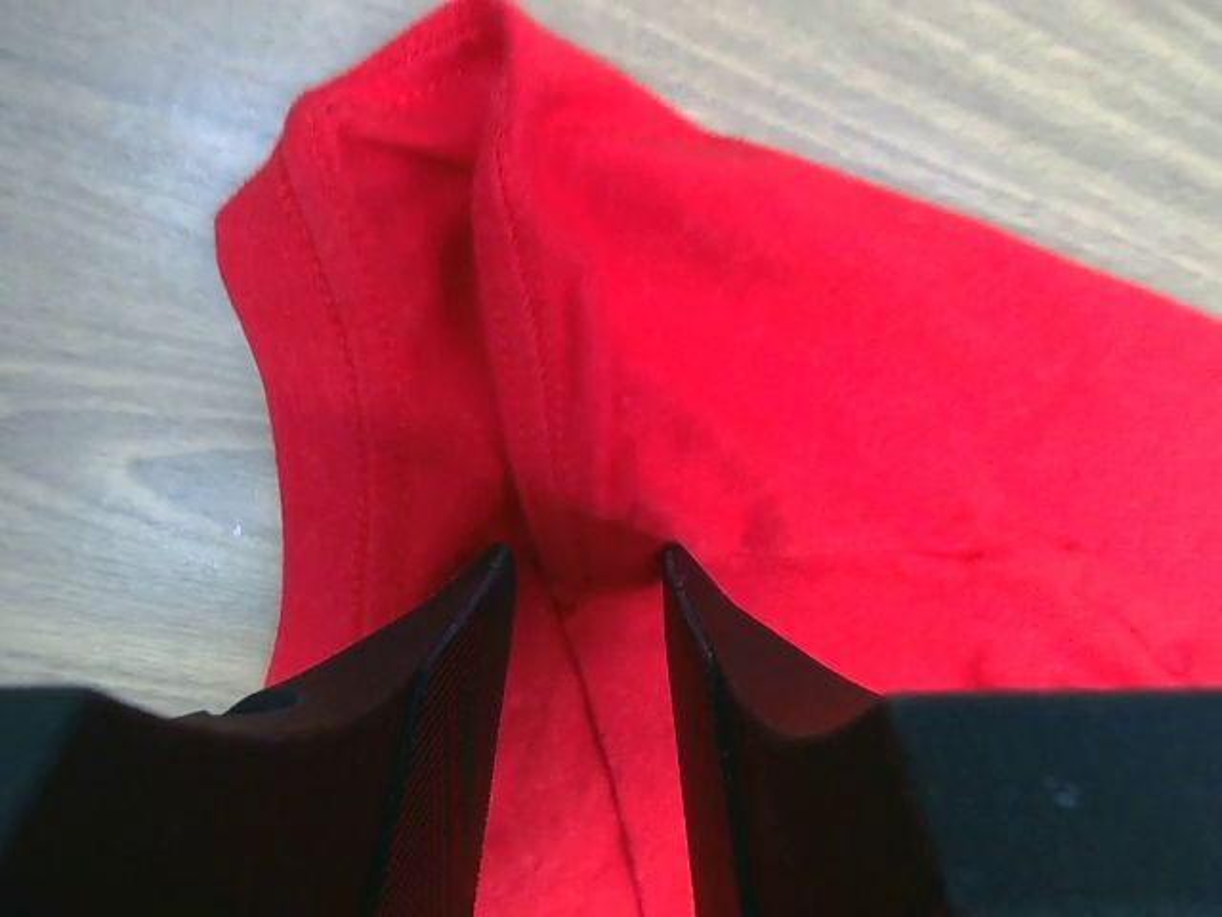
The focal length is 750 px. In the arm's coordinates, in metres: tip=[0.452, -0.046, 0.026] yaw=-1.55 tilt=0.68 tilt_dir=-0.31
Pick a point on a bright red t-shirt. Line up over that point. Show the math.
Bright red t-shirt: pixel (583, 329)
Going straight down, the gripper lands at: (583, 560)
Offset right in the picture ≈ 0.001 m
Offset up in the picture ≈ 0.045 m
Picture right, in the arm's axes = (cos(yaw), sin(yaw)) = (cos(-1.55), sin(-1.55)) = (0.021, -1.000)
Picture up, in the arm's axes = (-sin(yaw), cos(yaw)) = (1.000, 0.021)
Move = offset right × picture right + offset up × picture up = 0.001 × (0.021, -1.000) + 0.045 × (1.000, 0.021) = (0.045, 0.000) m
New position = tip + move = (0.452, -0.046) + (0.045, 0.000) = (0.497, -0.046) m
Length of the move = √(0.045² + 0.000²) = 0.045 m
Lined up already (within 0.02 m)? 0.045 ≥ 0.02, so no
